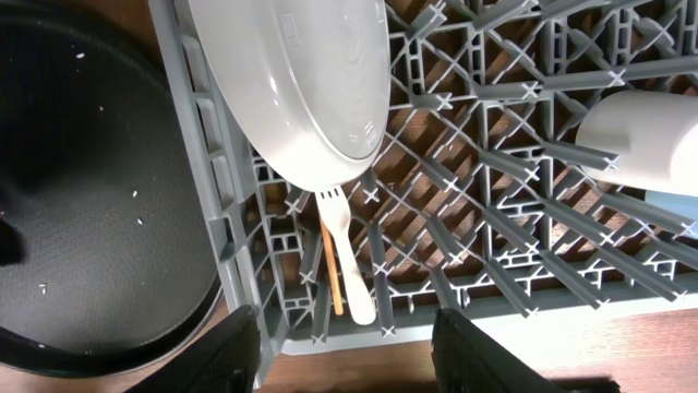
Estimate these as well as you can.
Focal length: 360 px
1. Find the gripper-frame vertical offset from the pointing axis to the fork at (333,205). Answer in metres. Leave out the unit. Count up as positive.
-0.059
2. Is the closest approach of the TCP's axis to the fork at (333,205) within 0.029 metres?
no
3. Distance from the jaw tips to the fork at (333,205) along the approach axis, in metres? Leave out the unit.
0.194
